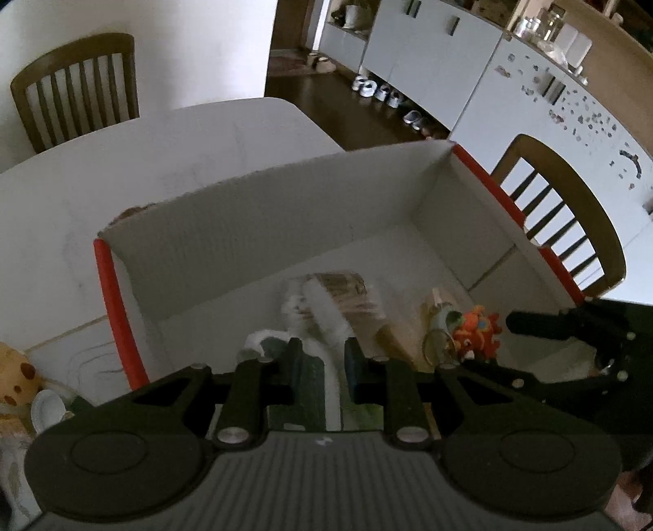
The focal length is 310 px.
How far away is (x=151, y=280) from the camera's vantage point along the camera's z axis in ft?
0.552

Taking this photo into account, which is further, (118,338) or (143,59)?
(143,59)

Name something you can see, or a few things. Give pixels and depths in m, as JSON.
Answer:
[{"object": "bottle", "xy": [323, 315], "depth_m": 0.193}]

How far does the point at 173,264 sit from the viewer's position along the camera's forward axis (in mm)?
171

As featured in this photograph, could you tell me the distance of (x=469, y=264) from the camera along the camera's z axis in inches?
10.86

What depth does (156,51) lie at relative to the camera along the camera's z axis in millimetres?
704

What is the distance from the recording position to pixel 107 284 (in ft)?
0.366

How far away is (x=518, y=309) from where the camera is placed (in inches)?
9.40

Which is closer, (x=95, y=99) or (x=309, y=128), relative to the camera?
(x=309, y=128)

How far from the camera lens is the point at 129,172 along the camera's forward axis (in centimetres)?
28.3

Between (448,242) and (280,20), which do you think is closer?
(448,242)

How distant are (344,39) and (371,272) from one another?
8.741 ft

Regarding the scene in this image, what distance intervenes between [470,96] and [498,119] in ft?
0.769

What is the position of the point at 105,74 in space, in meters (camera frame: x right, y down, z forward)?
(-0.692, -0.626, 0.624)

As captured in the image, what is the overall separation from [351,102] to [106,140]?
209.0 cm

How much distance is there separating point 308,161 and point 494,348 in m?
0.184

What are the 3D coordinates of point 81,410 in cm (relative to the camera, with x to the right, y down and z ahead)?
(-18.5, 10.6, 15.8)

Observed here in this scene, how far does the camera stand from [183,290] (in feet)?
0.648
